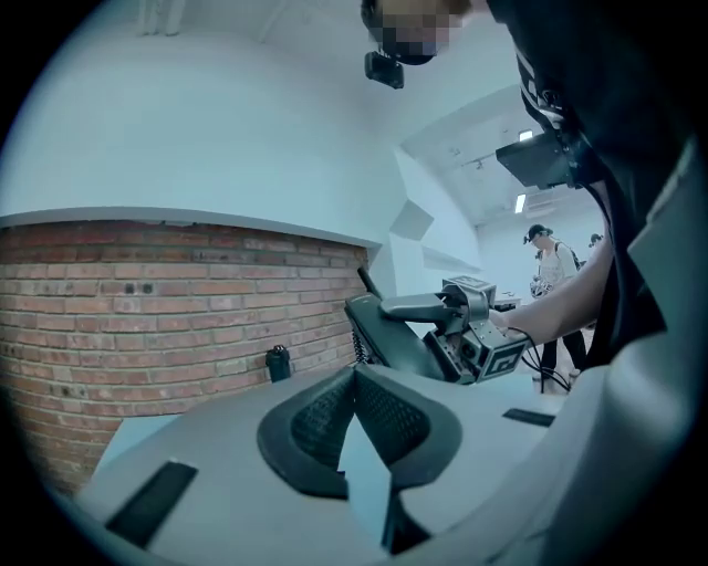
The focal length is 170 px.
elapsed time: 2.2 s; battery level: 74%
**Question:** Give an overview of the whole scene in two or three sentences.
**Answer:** The wide-angle view shows a bright indoor room with white upper walls and a stretch of brickwork on the left. A person in dark clothing, with a blurred face and head-mounted gear, leans in from the right with an arm reaching toward a grey and black device. Dark gripper fingers are in the foreground, and another person wearing a cap stands in the background.

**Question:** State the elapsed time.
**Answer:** 2.2 s

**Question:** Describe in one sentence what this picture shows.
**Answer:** A fisheye view from a gripper shows a person in dark clothing handling a device over a pale surface, with a brick and white wall behind.

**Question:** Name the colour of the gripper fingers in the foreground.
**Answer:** Black

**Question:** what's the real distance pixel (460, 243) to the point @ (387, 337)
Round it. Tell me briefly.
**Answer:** Somewhere around 3.0 m.

